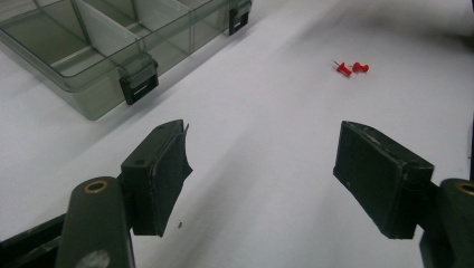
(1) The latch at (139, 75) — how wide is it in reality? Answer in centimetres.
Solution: roughly 2.6 cm
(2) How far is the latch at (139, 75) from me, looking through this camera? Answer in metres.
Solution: roughly 0.153 m
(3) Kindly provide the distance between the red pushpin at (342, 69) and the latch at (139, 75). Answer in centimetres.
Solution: roughly 18.0 cm
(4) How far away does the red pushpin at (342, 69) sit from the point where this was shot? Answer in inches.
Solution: roughly 9.0 in
